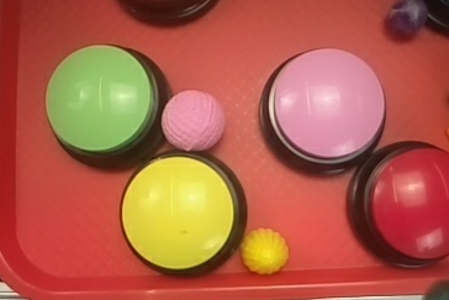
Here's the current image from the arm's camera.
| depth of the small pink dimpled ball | 25.7 centimeters |
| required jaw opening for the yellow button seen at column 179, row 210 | 7.1 centimeters |
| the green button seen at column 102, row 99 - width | 7.5 centimeters |
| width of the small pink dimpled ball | 4.0 centimeters |
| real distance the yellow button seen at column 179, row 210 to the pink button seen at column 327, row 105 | 11.5 centimeters |
